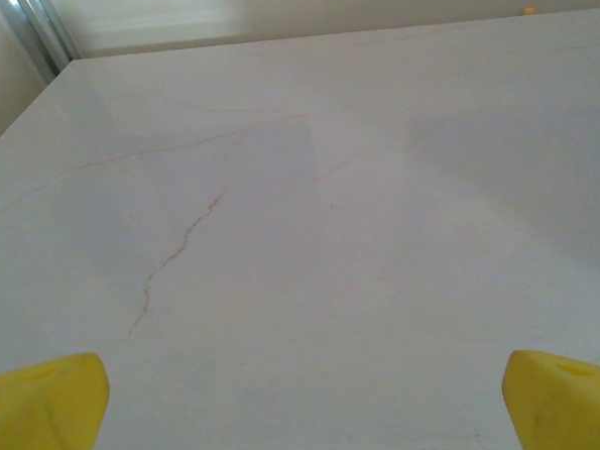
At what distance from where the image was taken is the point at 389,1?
385 mm

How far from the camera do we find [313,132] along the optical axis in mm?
273

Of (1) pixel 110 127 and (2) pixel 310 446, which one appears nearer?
(2) pixel 310 446

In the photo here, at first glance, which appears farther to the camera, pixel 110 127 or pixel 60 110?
pixel 60 110

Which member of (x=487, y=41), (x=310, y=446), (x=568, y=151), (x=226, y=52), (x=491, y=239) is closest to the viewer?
(x=310, y=446)

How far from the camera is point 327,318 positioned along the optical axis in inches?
6.94

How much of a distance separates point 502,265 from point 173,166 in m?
0.205

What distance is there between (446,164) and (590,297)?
0.102m

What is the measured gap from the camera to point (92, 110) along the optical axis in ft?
1.096

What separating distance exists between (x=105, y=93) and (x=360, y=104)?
0.230 metres

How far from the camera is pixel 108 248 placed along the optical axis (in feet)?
0.724

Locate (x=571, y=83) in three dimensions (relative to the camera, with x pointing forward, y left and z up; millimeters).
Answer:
(278, -191, 100)

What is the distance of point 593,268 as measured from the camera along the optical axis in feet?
0.582

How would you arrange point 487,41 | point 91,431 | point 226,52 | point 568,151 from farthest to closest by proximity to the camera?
1. point 226,52
2. point 487,41
3. point 568,151
4. point 91,431

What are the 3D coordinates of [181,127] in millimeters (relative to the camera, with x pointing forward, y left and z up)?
(299, 90, 74)

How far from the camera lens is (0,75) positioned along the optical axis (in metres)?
0.374

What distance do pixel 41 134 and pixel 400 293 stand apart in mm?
307

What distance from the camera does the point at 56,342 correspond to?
18.4 cm

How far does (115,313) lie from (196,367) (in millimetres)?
54

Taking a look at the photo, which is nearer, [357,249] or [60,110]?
[357,249]

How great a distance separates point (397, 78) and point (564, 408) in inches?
11.04

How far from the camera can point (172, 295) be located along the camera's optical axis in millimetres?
195

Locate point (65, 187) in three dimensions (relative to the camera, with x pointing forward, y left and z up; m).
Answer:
(0.265, 0.159, 0.026)
